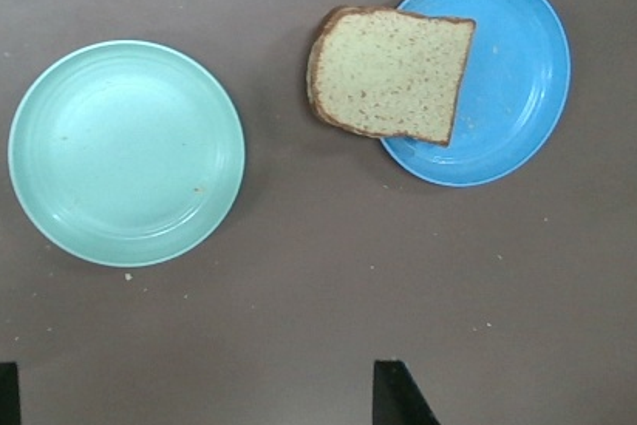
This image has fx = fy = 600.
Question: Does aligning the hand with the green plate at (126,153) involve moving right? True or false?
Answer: False

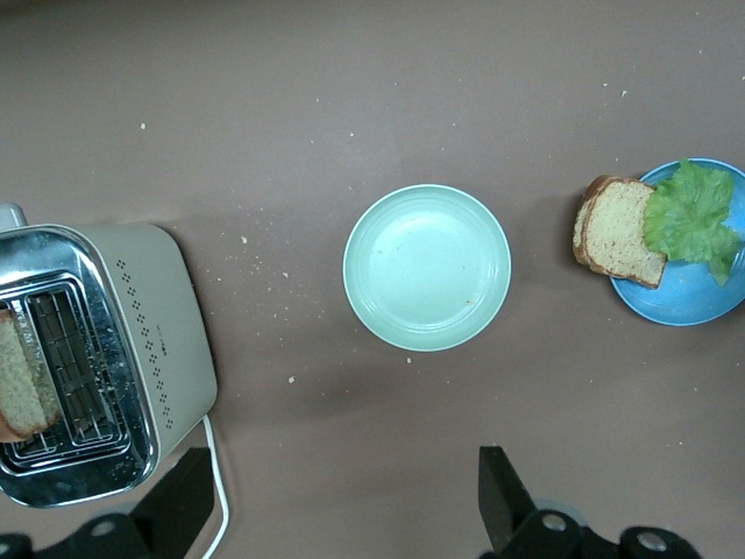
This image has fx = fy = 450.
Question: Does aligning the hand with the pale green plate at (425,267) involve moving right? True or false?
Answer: True

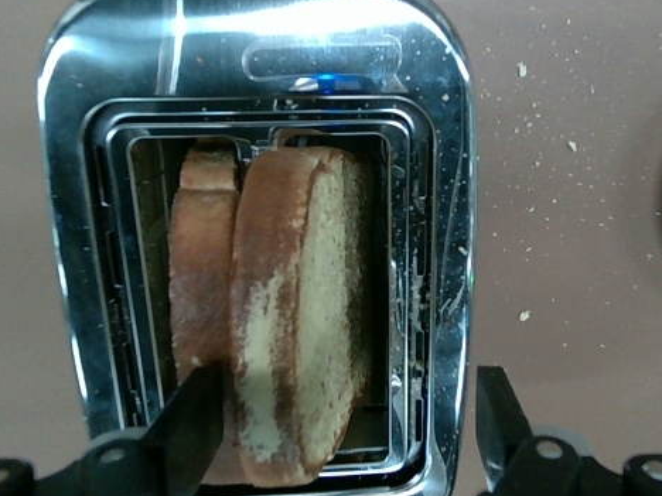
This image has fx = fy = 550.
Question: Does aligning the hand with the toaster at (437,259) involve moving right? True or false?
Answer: True

